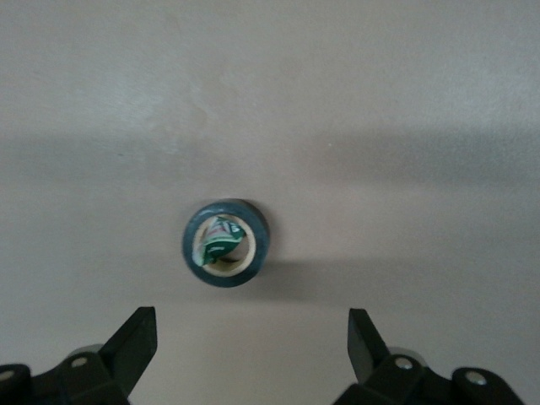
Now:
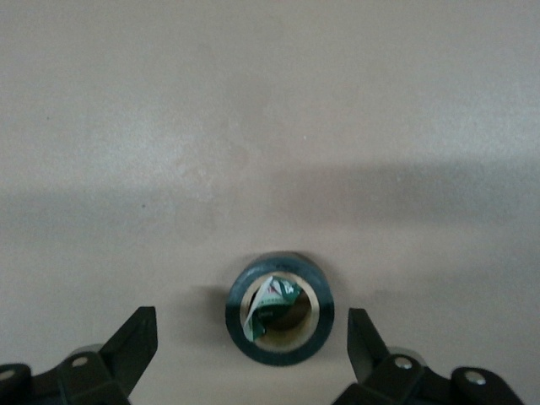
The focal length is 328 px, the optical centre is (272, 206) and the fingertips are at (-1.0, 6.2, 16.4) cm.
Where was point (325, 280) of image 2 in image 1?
[263, 223]
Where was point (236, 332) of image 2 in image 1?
[189, 258]
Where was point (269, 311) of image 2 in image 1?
[221, 246]
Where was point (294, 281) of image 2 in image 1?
[237, 222]
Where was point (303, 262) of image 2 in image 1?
[246, 208]
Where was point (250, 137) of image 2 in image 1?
[209, 101]
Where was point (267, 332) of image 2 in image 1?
[216, 262]
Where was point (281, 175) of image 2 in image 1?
[234, 136]
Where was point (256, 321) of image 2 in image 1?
[207, 253]
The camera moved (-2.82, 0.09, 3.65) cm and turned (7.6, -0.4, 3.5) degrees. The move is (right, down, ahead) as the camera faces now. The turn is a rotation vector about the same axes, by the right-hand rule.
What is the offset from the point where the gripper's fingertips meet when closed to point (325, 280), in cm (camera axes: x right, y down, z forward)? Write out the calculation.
Same point in image 1: (263, 223)
Lens distortion: small
With the camera's turn undone = (263, 223) rotated by (-7.6, 0.4, -3.5) degrees = (268, 268)
Disparity in x = 268 - 325 = -57 px
Pixels from centre = 268 - 272 = -4 px
Depth = (focal length * move right - pixels from centre * move ahead) / disparity = (328 * (-2.82) - (-4) * 3.65) / (-57) = (-924.96 - (-14.6)) / (-57) = -910.36 / (-57) = 16.0 cm
Right of the camera = (x - centre x) * depth / focal length = (325 - 272) * 16.0 / 328 = 2.6 cm
Down from the camera = (y - centre y) * depth / focal length = (280 - 206) * 16.0 / 328 = 3.6 cm
Offset = (right, down, depth) - fingertips = (2.6, 3.6, 16.0) - (-1.0, 6.2, 16.4) = (3.6, -2.6, -0.4) cm
Would the fingertips close on that exact spot? no
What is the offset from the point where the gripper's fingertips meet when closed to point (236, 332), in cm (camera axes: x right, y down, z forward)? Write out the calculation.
Same point in image 1: (189, 258)
Lens distortion: small
With the camera's turn undone = (189, 258) rotated by (-7.6, 0.4, -3.5) degrees = (194, 309)
Disparity in x = 194 - 236 = -42 px
Pixels from centre = 194 - 272 = -78 px
Depth = (focal length * move right - pixels from centre * move ahead) / disparity = (328 * (-2.82) - (-78) * 3.65) / (-42) = (-924.96 - (-284.7)) / (-42) = -640.26 / (-42) = 15.2 cm
Right of the camera = (x - centre x) * depth / focal length = (236 - 272) * 15.2 / 328 = -1.7 cm
Down from the camera = (y - centre y) * depth / focal length = (332 - 206) * 15.2 / 328 = 5.8 cm
Offset = (right, down, depth) - fingertips = (-1.7, 5.8, 15.2) - (-1.0, 6.2, 16.4) = (-0.7, -0.4, -1.2) cm
Would the fingertips close on that exact spot? yes
